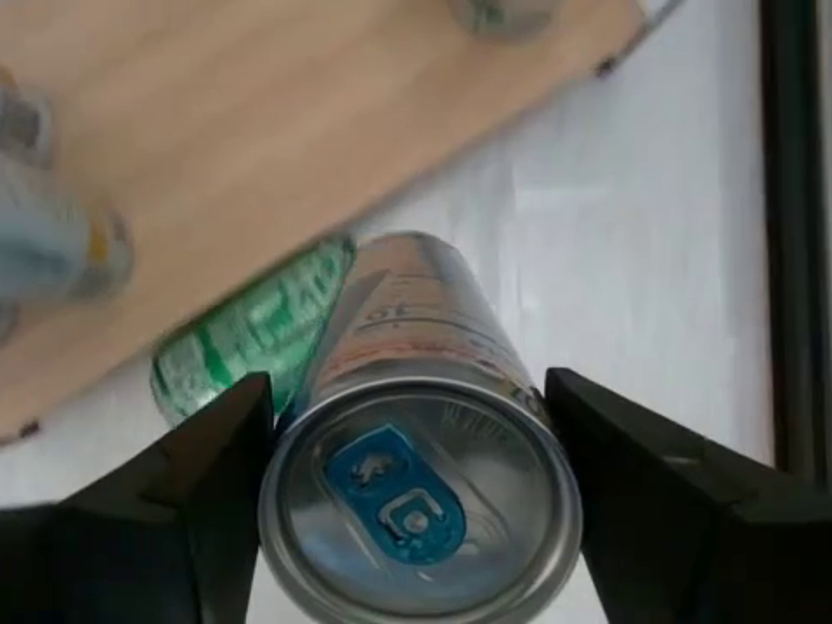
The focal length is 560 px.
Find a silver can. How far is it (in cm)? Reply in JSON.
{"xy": [420, 512], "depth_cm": 8.6}
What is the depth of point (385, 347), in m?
0.090
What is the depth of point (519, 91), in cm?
27.8
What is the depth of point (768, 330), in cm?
32.0
